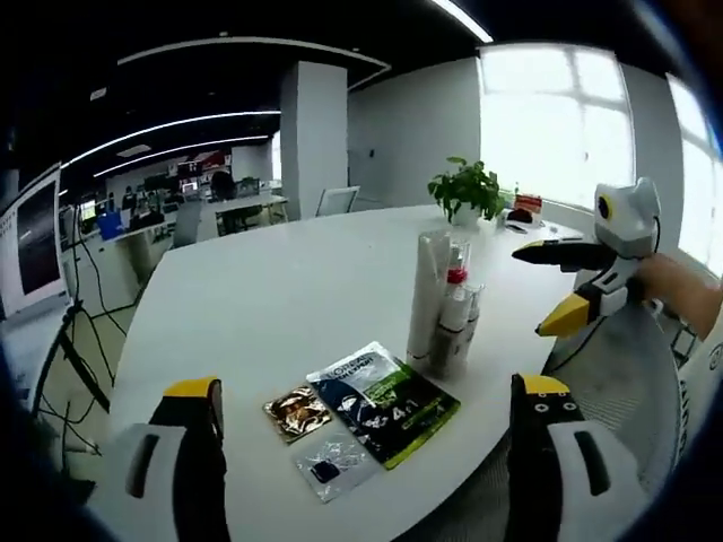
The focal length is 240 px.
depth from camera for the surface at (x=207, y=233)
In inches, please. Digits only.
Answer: 73.8
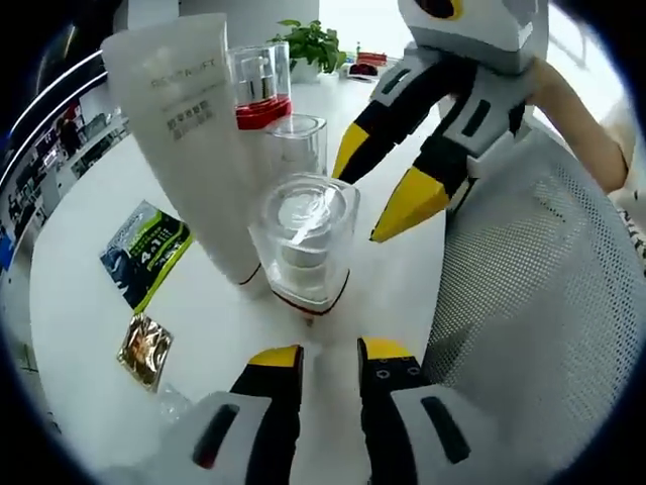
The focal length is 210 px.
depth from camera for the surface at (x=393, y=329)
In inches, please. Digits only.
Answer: 5.9
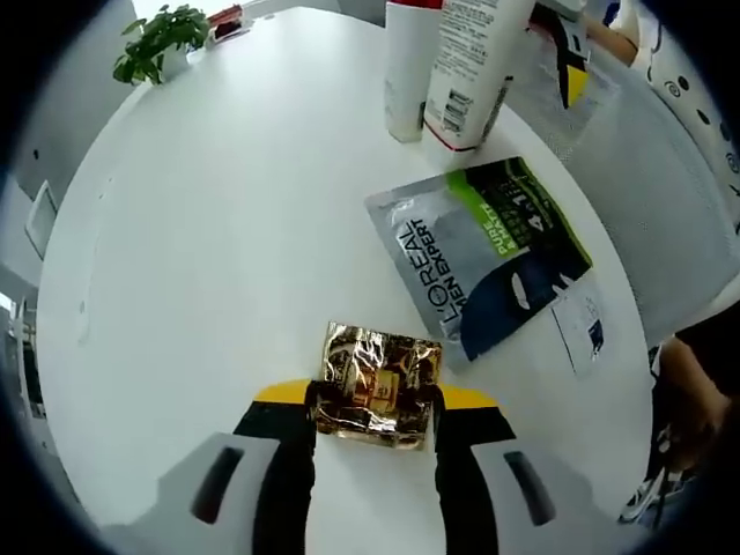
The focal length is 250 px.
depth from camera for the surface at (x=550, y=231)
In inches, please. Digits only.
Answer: 6.0
